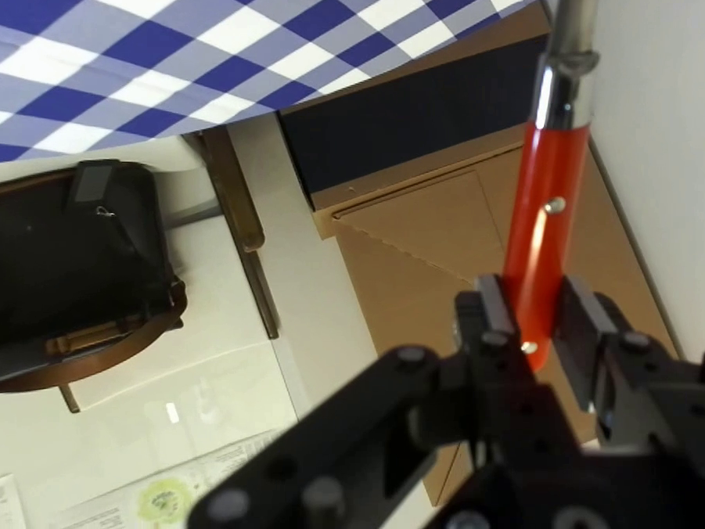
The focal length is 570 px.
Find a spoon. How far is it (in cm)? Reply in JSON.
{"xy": [554, 153], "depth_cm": 13.1}
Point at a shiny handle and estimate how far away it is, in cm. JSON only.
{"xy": [540, 239], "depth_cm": 14.4}
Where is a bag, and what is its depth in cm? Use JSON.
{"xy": [40, 255], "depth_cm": 96.4}
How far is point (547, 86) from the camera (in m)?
0.126
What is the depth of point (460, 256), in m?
1.075
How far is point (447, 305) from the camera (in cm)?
108.0
